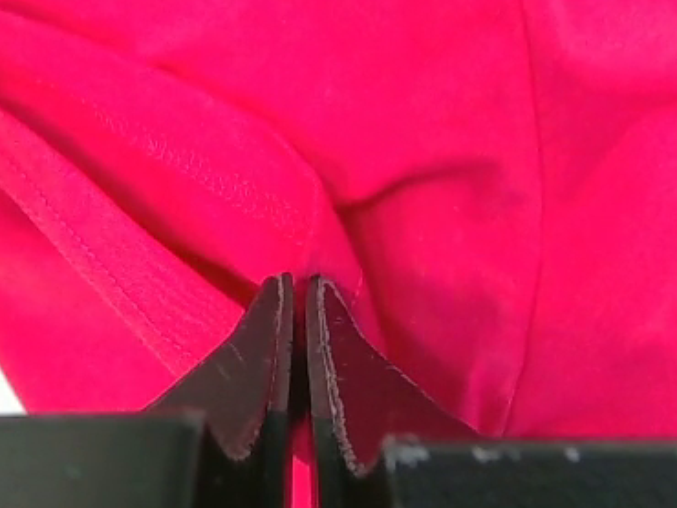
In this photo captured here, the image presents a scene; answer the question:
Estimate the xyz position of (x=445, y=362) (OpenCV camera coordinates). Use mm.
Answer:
(23, 23, 158)

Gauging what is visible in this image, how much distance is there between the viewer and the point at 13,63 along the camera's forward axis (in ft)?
0.56

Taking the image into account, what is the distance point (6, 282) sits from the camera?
0.20m

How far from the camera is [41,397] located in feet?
0.66

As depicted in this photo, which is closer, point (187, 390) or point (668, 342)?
point (187, 390)

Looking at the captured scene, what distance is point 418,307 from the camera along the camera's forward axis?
0.16 metres

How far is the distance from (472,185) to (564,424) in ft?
0.18

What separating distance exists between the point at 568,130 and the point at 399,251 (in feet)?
0.14

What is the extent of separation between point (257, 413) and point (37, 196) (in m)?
0.11

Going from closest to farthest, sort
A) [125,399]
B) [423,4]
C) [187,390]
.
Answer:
[187,390] < [423,4] < [125,399]

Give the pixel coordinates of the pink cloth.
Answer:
[348,0]

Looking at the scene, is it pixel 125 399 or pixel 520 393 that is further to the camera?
pixel 125 399

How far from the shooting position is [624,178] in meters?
0.14

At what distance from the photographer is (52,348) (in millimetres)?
197

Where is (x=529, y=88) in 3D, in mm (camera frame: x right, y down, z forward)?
(37, -32, 140)

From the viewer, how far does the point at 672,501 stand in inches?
1.30

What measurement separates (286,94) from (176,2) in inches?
1.46

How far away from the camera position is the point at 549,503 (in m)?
0.03
